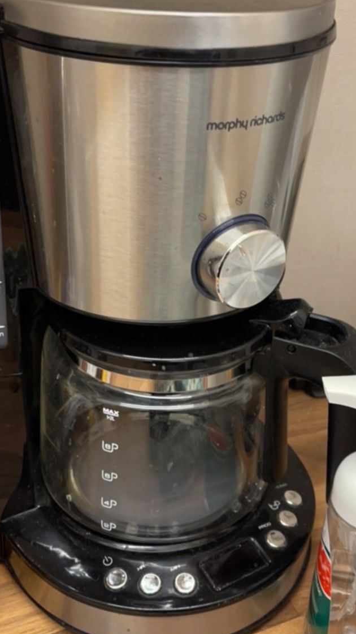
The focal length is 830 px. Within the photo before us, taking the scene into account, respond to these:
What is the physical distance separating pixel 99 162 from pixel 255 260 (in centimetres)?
11

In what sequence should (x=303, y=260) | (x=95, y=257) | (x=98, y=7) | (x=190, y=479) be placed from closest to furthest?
(x=98, y=7)
(x=95, y=257)
(x=190, y=479)
(x=303, y=260)

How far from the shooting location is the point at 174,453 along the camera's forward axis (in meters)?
0.61

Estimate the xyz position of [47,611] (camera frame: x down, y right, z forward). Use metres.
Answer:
(0.22, -0.10, 0.64)

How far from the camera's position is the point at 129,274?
508mm

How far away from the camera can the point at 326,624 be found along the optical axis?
0.57m

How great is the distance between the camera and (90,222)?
1.64 ft

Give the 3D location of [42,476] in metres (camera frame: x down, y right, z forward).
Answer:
(0.13, -0.11, 0.68)

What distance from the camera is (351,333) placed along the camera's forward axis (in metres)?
0.56

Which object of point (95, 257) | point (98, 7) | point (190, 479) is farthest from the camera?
point (190, 479)

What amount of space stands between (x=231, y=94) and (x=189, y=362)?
0.18m

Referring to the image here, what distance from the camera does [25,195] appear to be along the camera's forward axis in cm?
54

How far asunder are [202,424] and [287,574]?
0.14 metres

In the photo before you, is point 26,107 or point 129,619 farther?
point 129,619

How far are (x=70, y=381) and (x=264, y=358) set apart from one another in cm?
15

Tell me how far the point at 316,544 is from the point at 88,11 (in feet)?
1.58

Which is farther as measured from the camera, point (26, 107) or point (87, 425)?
point (87, 425)

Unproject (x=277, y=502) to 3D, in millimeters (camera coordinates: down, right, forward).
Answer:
(149, 81, 670)

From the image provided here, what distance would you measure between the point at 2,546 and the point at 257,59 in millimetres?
434

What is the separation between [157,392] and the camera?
57cm

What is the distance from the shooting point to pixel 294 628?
2.11ft

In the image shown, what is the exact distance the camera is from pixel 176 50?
0.43 metres

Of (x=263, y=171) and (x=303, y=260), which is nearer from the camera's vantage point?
(x=263, y=171)
